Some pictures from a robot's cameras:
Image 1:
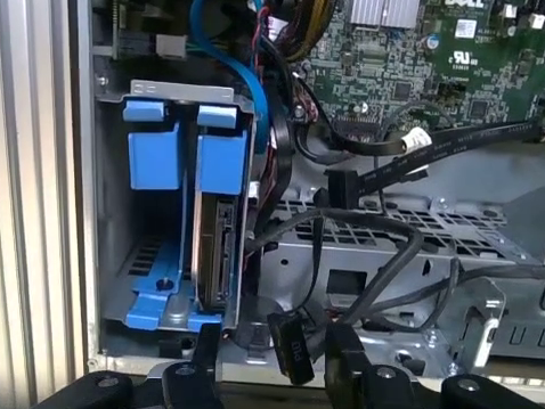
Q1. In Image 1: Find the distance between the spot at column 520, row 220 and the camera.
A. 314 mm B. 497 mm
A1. A. 314 mm

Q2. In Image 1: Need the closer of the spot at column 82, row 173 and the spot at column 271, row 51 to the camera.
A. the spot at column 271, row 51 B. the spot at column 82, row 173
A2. B. the spot at column 82, row 173

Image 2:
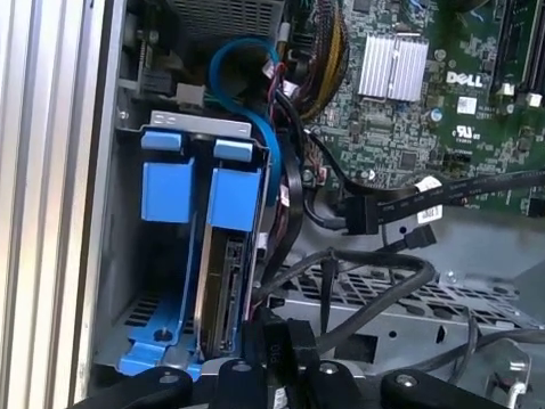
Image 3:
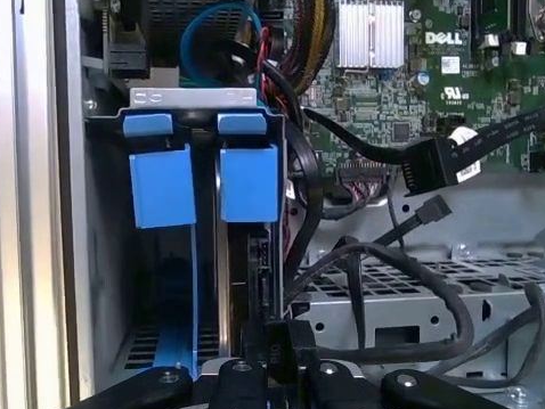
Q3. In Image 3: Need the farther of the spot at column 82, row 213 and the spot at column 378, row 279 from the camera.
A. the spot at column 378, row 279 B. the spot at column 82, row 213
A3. A. the spot at column 378, row 279

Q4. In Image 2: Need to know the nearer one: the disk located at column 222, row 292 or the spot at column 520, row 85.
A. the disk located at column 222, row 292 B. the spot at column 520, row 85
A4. A. the disk located at column 222, row 292

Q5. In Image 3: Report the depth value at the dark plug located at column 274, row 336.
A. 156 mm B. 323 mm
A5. A. 156 mm

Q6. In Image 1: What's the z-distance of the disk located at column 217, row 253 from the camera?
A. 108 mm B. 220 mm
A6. B. 220 mm

